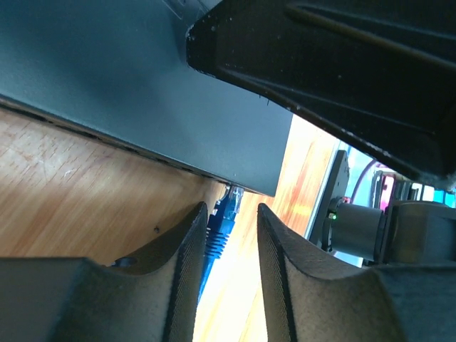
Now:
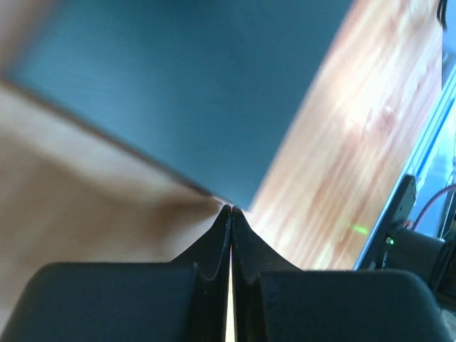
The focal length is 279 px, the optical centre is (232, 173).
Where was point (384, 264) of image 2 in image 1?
[330, 242]
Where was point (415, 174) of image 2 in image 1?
[346, 149]
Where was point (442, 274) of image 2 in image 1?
[386, 240]
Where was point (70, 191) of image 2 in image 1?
out of view
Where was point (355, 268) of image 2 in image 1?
on the gripper
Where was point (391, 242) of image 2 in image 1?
[334, 217]
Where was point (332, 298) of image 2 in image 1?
on the gripper
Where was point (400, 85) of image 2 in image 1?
hidden
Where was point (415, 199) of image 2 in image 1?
[349, 175]
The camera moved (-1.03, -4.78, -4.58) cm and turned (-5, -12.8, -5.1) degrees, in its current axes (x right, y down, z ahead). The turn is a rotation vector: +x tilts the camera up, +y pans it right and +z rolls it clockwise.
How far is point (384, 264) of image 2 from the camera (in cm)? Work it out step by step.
Same point in image 1: (330, 242)
Lens distortion: small
Without the rotation = (330, 242) rotated by (5, 12.8, 5.1) degrees = (398, 235)
Parallax in y = 235 - 264 = -29 px
Pixels from centre = 235 - 173 = 62 px
Depth = (focal length * move down - pixels from centre * move ahead) / parallax = (279 * (-4.78) - 62 * (-4.58)) / (-29) = (-1333.62 - (-283.96)) / (-29) = -1049.66 / (-29) = 36.2 cm
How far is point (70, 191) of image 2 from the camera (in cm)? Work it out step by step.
Same point in image 1: out of view, so can't triangulate
Estimated depth ≈ 9.9 cm
